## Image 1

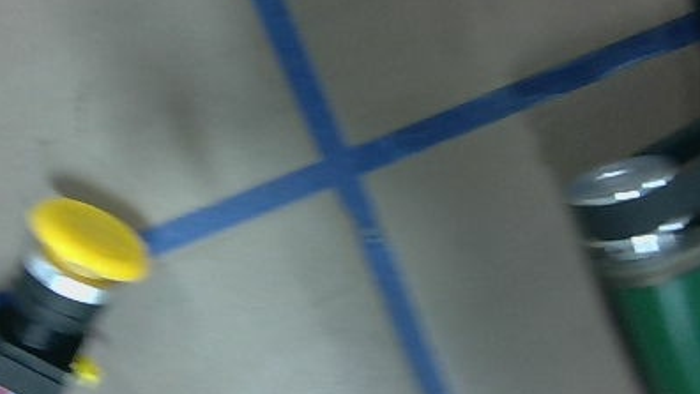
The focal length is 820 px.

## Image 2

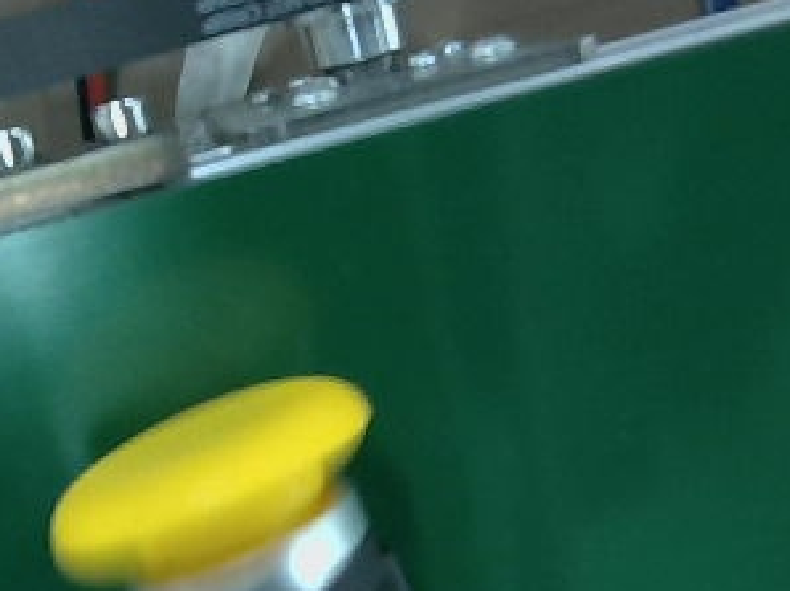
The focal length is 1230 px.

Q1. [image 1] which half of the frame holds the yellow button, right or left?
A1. left

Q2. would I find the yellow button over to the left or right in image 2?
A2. left

